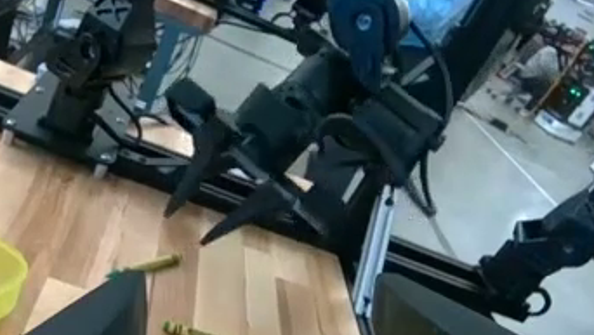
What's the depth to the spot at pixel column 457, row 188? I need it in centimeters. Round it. 380 centimeters.
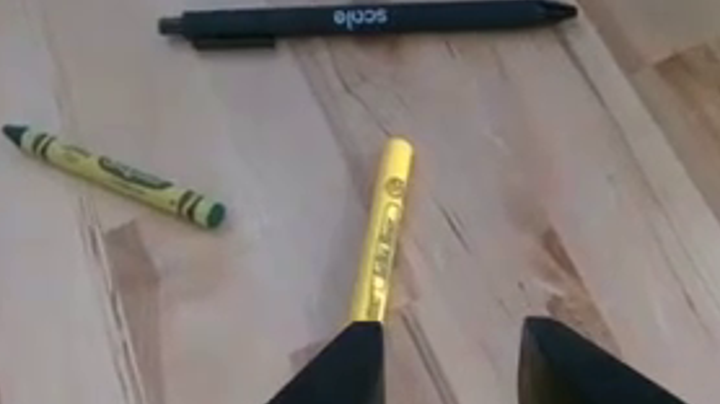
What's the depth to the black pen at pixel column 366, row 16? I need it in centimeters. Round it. 28 centimeters.
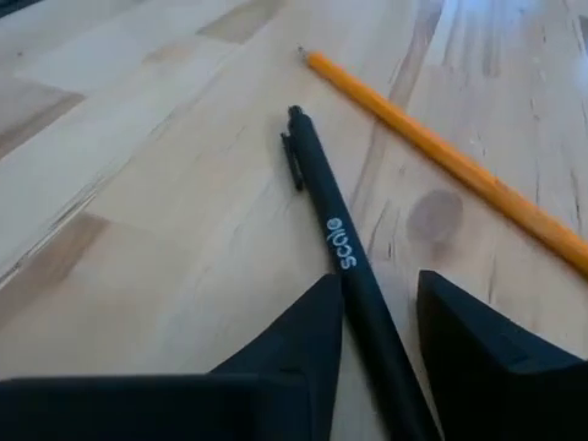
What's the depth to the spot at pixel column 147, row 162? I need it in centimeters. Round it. 10 centimeters.
